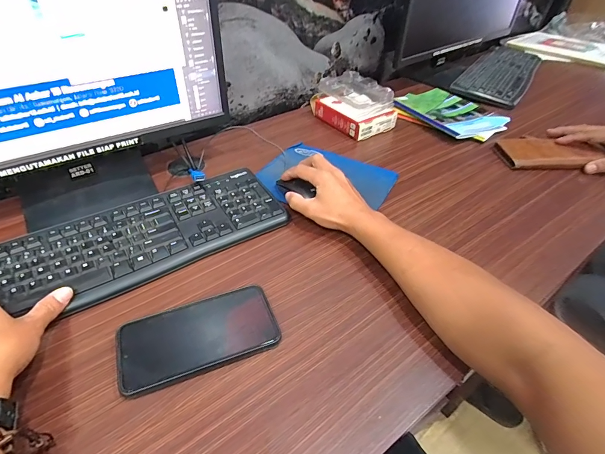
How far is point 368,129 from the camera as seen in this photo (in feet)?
2.278

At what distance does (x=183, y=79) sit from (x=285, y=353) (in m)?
0.420

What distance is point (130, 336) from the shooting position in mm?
338

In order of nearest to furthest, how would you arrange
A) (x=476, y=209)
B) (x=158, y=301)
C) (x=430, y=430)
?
1. (x=158, y=301)
2. (x=476, y=209)
3. (x=430, y=430)

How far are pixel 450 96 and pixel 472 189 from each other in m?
0.344

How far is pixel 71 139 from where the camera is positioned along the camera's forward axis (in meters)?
0.457

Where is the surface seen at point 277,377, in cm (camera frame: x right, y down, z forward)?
(-2.6, 14.9, 33.4)

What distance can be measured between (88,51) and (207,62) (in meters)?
0.162

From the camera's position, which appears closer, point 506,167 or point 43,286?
point 43,286

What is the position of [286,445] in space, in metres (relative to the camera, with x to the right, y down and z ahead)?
(-0.014, 0.187, 0.291)

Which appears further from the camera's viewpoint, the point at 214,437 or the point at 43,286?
the point at 43,286

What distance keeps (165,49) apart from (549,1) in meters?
1.546

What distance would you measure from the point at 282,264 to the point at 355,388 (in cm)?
16.8

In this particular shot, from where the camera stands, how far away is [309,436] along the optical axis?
29.8 cm

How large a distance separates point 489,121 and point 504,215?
11.45 inches

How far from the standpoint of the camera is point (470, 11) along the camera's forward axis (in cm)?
110.2

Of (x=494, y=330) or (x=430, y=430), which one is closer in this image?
(x=494, y=330)

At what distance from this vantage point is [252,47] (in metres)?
0.687

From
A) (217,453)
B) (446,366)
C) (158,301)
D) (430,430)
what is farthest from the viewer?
(430,430)

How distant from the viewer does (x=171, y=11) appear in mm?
449

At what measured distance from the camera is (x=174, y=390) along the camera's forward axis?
0.316 m

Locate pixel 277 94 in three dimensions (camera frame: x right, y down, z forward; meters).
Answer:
(-0.060, -0.310, 0.794)

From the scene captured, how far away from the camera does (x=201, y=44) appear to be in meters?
0.495
